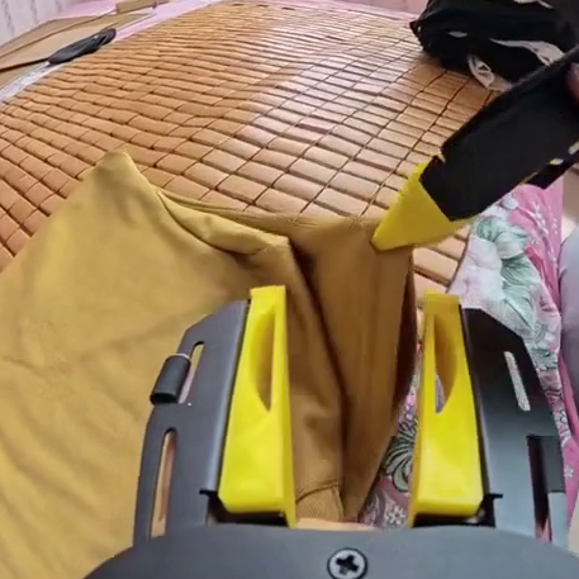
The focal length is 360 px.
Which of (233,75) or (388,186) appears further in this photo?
(233,75)

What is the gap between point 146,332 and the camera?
214 mm

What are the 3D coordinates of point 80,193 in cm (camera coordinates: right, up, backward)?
(-17.9, 7.8, -27.4)

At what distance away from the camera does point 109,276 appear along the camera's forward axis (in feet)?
0.79

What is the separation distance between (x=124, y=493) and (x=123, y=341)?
0.291ft

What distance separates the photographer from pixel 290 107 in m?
0.38

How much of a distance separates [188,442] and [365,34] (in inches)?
28.84

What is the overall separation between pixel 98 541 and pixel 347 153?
1.123 feet

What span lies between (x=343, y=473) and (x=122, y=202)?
0.25m

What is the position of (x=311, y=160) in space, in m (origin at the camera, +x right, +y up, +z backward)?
(0.017, 0.117, -0.313)

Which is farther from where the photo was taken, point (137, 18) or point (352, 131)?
point (137, 18)

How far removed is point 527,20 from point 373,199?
40.1 centimetres

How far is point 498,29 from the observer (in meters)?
0.37

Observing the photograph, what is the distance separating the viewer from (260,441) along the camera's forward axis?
0.07 m

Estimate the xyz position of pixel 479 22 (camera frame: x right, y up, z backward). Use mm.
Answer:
(259, 400, -386)

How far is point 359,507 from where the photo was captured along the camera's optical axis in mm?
144

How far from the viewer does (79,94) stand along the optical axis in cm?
48.4

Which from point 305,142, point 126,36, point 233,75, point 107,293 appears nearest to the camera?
point 107,293

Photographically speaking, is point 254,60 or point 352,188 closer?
point 352,188

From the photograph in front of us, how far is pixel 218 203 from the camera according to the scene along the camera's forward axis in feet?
0.93

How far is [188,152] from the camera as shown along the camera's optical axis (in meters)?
0.33

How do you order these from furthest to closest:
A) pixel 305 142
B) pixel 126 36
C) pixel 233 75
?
pixel 126 36, pixel 233 75, pixel 305 142

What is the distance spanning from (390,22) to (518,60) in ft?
1.27
